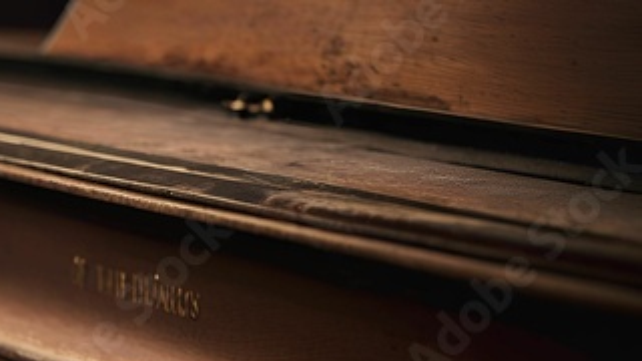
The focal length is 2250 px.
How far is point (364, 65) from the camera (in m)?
1.178
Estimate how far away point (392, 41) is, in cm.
116.9
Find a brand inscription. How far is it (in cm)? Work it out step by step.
Location: (135, 289)
Opposite edges: (71, 269), (199, 307)
Span in pixels = √((199 - 71)² + (307 - 269)²) = 134 px
Real span ≈ 6.5 cm
Depth = focal length · real span / span in pixels = 2250 · 6.5 / 134 = 109.1 cm
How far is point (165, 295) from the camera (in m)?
1.072
